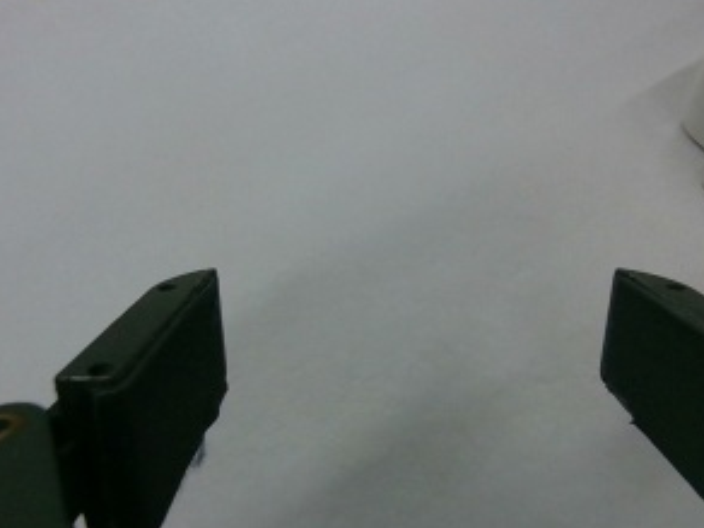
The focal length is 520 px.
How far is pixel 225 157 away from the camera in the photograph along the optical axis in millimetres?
198

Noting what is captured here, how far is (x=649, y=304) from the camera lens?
8.3cm

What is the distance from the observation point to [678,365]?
7.7 centimetres

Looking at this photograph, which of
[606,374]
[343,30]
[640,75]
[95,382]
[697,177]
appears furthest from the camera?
[343,30]

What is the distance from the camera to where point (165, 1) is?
0.271 m

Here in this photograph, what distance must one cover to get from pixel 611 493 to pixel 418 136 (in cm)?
12.4

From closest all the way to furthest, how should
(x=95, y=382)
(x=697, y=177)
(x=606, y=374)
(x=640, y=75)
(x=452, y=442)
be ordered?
(x=95, y=382)
(x=606, y=374)
(x=452, y=442)
(x=697, y=177)
(x=640, y=75)

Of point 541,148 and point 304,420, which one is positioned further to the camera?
point 541,148

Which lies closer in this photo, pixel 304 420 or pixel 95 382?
pixel 95 382

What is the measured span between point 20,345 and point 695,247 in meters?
0.206

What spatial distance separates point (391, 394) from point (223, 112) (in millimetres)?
137

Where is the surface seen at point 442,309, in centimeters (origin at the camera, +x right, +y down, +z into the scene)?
(2.6, 1.3, 14.7)

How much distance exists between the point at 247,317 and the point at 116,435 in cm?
9.6

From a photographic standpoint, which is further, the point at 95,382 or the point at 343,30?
the point at 343,30

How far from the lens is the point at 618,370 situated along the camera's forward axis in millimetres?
92

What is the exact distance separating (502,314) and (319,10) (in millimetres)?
170

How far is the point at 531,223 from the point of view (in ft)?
0.509

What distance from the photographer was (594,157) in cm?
16.3

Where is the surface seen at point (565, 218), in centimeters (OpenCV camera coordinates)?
(6.4, -1.4, 15.3)

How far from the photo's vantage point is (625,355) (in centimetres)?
9.0

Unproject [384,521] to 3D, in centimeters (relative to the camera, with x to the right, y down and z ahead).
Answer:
(0.8, 6.0, 12.2)

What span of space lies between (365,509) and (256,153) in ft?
0.424

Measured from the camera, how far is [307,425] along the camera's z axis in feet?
0.452
